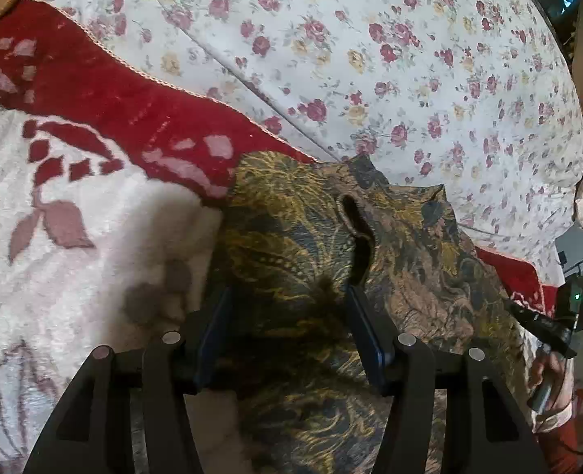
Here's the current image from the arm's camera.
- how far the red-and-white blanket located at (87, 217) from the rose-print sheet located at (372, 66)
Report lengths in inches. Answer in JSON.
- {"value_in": 12.3}
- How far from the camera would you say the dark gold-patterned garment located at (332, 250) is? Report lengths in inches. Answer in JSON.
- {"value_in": 6.1}
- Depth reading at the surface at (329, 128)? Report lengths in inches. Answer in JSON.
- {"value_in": 10.5}
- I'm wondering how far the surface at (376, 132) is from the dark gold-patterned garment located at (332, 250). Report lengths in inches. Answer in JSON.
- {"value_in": 7.7}
